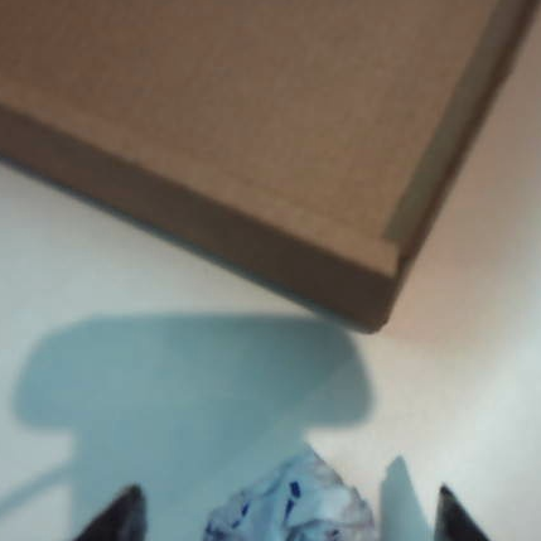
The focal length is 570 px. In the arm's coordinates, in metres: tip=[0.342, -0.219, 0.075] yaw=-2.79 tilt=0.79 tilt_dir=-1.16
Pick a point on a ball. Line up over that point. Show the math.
Ball: at (293, 532)
Spot straight below the gripper: (304, 497)
Gap right in the image: about -0.001 m
Gap up in the image: about -0.007 m
Image right, in the arm's axes = (cos(yaw), sin(yaw)) = (cos(-2.79), sin(-2.79)) = (-0.939, -0.344)
Image up, in the arm's axes = (-sin(yaw), cos(yaw)) = (0.344, -0.939)
Move = gap right * image right + gap up * image up = -0.001 * (-0.939, -0.344) + (-0.007) * (0.344, -0.939) = (-0.001, 0.007) m
New position = tip + move = (0.342, -0.219) + (-0.001, 0.007) = (0.341, -0.212) m
Distance to move = sqrt((-0.001)^2 + 0.007^2) = 0.007 m
Already lined up (within 0.02 m)? 0.007 < 0.02, so yes
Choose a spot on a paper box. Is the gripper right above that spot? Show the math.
Paper box: at (309, 189)
Spot straight below the gripper: (304, 497)
Gap right in the image: about -0.004 m
Gap up in the image: about 0.074 m
Image right, in the arm's axes = (cos(yaw), sin(yaw)) = (cos(-2.79), sin(-2.79)) = (-0.939, -0.344)
Image up, in the arm's axes = (-sin(yaw), cos(yaw)) = (0.344, -0.939)
Move = gap right * image right + gap up * image up = -0.004 * (-0.939, -0.344) + 0.074 * (0.344, -0.939) = (0.029, -0.068) m
New position = tip + move = (0.342, -0.219) + (0.029, -0.068) = (0.371, -0.287) m
Distance to move = sqrt(0.029^2 + (-0.068)^2) = 0.074 m
Lined up (within 0.02 m)? 0.074 >= 0.02, so no
